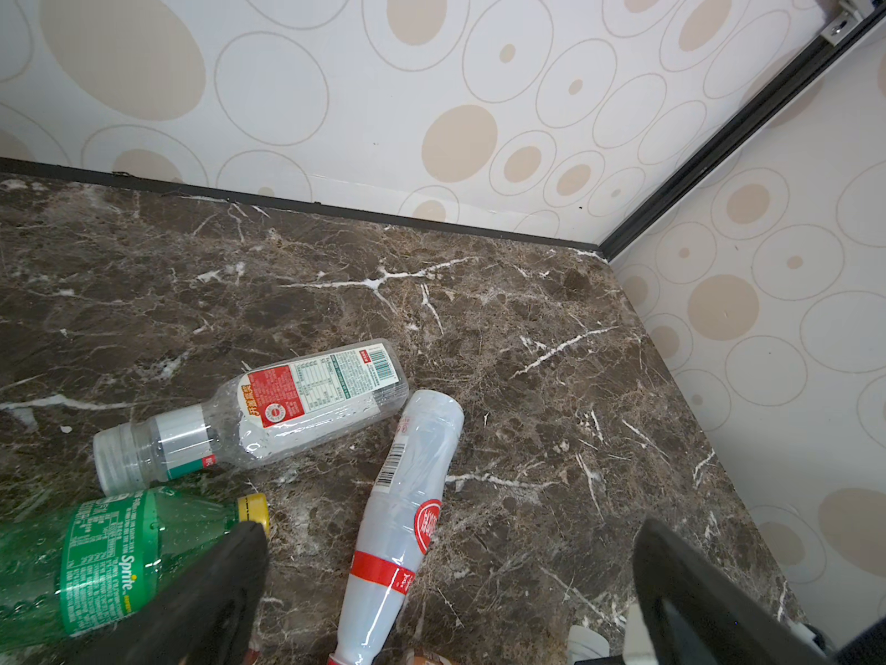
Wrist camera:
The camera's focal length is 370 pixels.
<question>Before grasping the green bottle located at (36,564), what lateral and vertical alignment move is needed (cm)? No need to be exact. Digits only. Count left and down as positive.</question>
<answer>(20, 9)</answer>
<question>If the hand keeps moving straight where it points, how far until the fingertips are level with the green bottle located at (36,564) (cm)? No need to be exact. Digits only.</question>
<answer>5</answer>
